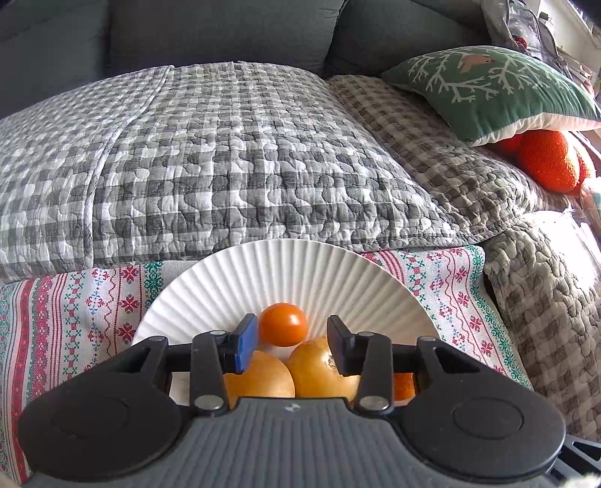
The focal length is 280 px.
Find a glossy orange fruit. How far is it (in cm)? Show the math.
Location: (282, 322)
Endpoints: (283, 302), (283, 346)
Span in pixels = 346 - 302 = 44 px
True span ≈ 2.9 cm
Distance = focal length * true span / span in pixels = 280 * 2.9 / 44 = 18.5 cm
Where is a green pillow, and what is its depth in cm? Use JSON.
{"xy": [491, 94], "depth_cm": 27.2}
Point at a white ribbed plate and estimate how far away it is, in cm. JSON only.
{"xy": [322, 278], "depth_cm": 21.2}
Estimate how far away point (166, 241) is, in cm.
22.7
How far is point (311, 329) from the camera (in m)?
0.203
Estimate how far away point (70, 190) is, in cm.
19.9
